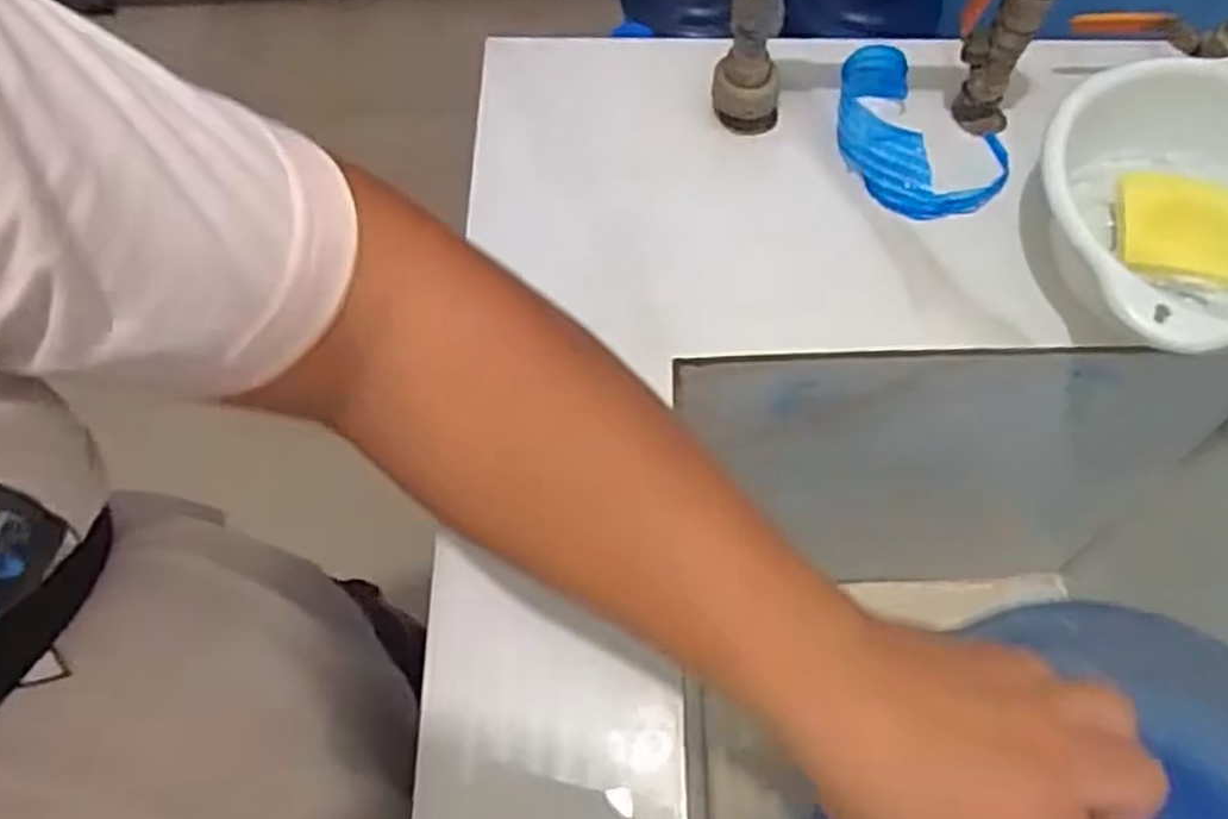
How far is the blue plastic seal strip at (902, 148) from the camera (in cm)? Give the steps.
Edge pixels: (843, 62), (996, 196)
True size ≈ 13.8 cm
Apparent size = sqrt((996 - 843)^2 + (196 - 62)^2) = 203 px
Focal length ≈ 910 px
Depth = focal length * true size / apparent size = 910 * 13.8 / 203 = 61.9 cm
